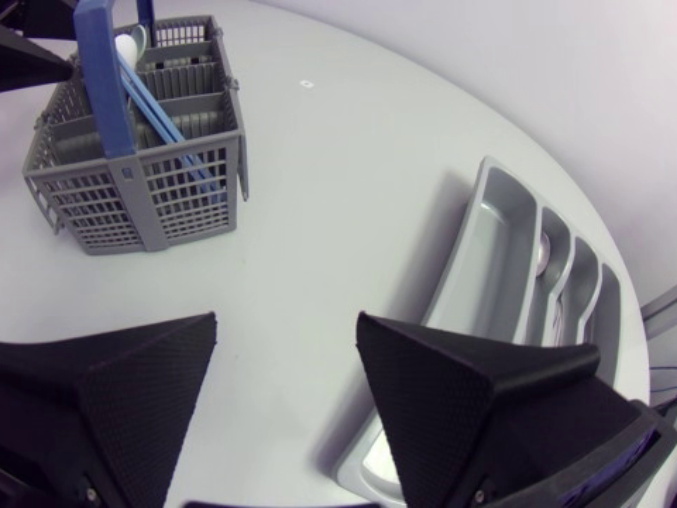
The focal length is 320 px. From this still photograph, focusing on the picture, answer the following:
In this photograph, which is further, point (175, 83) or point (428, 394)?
point (175, 83)

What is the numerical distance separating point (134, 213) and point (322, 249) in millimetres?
162

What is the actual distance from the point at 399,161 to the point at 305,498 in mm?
361

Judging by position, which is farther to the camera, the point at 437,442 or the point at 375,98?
the point at 375,98

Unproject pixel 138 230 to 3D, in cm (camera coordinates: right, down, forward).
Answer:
(-15.0, -1.7, 20.9)

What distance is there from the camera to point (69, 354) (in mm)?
44

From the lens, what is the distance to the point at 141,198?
180 millimetres

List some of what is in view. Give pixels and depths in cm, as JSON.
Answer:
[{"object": "organizer", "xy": [529, 282], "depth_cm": 26.8}, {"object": "basket", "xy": [134, 161], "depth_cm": 15.1}]

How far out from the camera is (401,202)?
343 mm

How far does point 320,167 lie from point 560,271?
306mm

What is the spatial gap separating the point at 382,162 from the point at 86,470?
14.81 inches

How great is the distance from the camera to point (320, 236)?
29.6 centimetres

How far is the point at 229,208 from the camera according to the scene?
0.237 metres

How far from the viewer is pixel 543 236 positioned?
0.343 m

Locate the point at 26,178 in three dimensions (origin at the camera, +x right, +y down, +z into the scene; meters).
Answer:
(-0.189, -0.045, 0.122)

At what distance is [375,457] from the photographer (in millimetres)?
213

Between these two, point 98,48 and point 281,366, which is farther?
point 281,366

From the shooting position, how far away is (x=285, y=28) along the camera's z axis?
0.506 m
